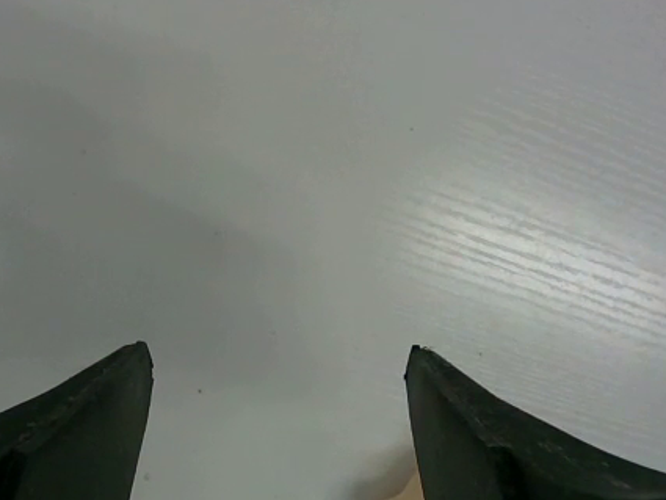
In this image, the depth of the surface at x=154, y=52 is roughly 24.3 cm.
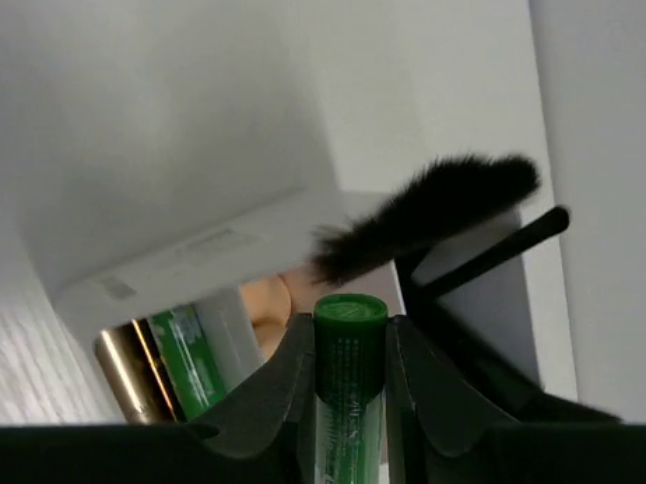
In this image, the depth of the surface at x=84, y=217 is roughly 24.5 cm.
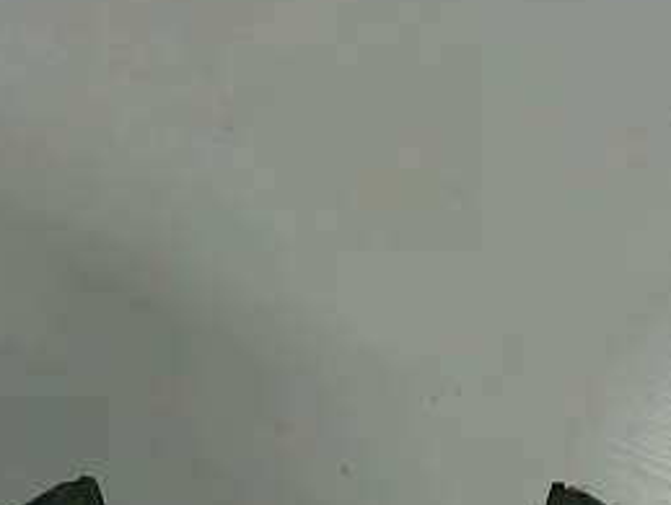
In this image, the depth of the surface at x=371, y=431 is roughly 30.1 cm.
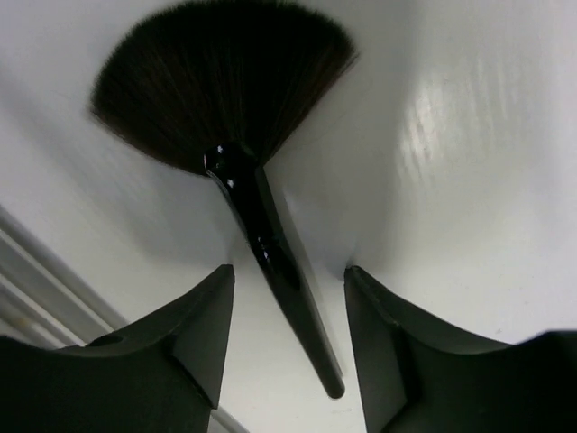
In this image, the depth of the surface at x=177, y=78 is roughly 9.8 cm.
